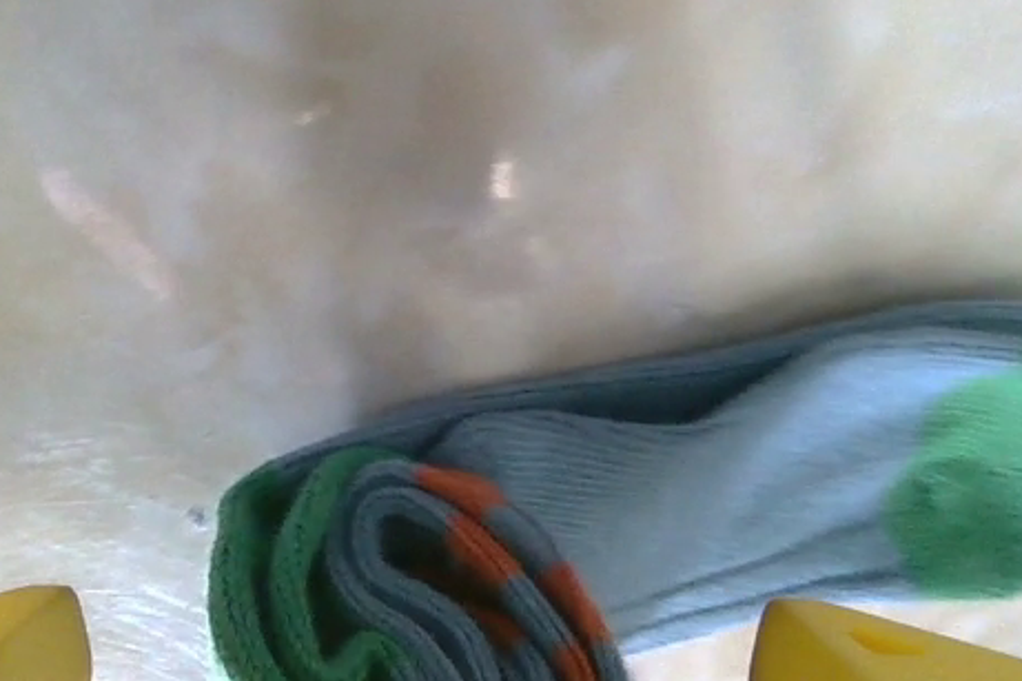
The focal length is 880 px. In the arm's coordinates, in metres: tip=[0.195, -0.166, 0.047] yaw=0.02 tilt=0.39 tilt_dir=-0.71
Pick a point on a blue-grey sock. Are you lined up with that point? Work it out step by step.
Blue-grey sock: pixel (695, 469)
Spot straight below the gripper: (382, 522)
Offset right in the image ≈ 0.055 m
Offset up in the image ≈ -0.022 m (measured parallel to the ground, though from here the point appears above the landing spot)
Image right, in the arm's axes = (cos(yaw), sin(yaw)) = (cos(0.02), sin(0.02)) = (1.000, 0.020)
Image up, in the arm's axes = (-sin(yaw), cos(yaw)) = (-0.020, 1.000)
Move = offset right × image right + offset up × image up = 0.055 × (1.000, 0.020) + (-0.022) × (-0.020, 1.000) = (0.055, -0.021) m
New position = tip + move = (0.195, -0.166) + (0.055, -0.021) = (0.250, -0.187) m
Length of the move = √(0.055² + (-0.021)²) = 0.059 m
Lined up (within 0.02 m)? 0.059 ≥ 0.02, so no
